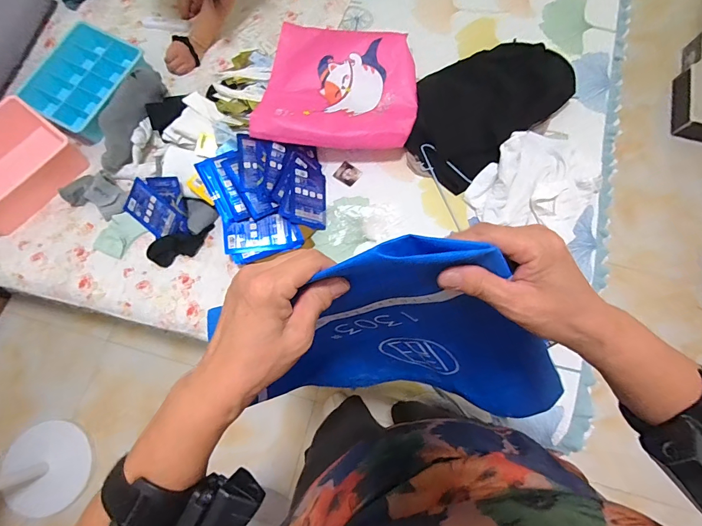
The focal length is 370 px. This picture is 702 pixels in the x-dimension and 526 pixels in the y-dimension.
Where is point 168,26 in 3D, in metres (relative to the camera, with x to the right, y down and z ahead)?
(-0.576, -0.748, 1.164)

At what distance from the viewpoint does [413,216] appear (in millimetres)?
1013

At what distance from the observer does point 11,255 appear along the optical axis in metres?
0.958

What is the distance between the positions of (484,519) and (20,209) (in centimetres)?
129.0

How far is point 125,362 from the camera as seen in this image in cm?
133.8

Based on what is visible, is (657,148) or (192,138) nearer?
(192,138)

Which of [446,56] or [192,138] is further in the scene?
[446,56]

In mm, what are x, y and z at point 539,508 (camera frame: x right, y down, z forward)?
(123, 161, 241)

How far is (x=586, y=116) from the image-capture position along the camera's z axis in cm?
106.0

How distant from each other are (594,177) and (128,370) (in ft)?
5.287

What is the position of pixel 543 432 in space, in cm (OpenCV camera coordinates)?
(45.9, 40.4, 87.9)

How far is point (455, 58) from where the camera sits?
3.825 ft

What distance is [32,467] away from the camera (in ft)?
3.890

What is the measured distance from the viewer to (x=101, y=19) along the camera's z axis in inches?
46.12

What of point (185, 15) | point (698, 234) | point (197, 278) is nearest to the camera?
point (197, 278)

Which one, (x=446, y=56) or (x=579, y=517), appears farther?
(x=446, y=56)

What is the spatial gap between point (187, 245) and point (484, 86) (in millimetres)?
932

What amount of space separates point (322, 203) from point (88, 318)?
1.010 m

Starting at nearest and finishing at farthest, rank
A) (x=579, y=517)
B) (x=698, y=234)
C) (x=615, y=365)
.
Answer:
1. (x=579, y=517)
2. (x=615, y=365)
3. (x=698, y=234)

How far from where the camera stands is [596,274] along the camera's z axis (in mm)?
957

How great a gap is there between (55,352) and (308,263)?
60.84 inches

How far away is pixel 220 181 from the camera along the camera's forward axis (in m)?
0.914

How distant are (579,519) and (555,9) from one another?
1434 mm
